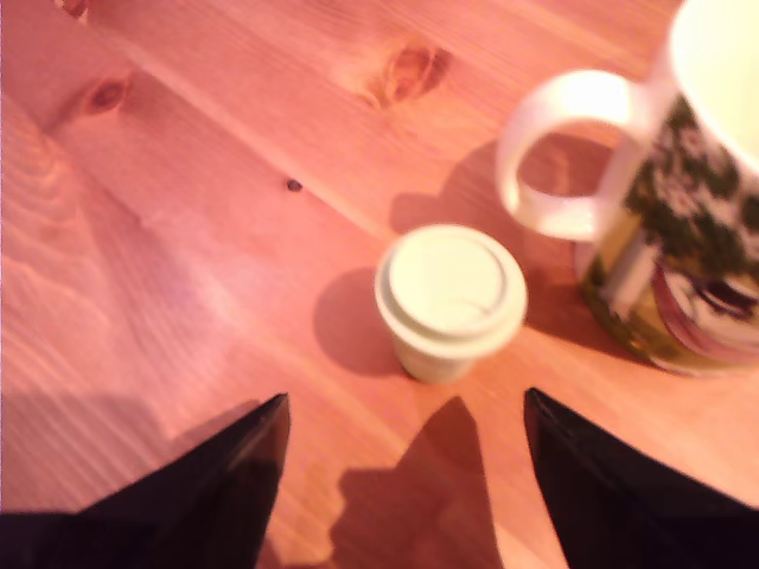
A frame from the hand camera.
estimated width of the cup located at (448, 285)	1.4 inches
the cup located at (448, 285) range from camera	5.0 inches
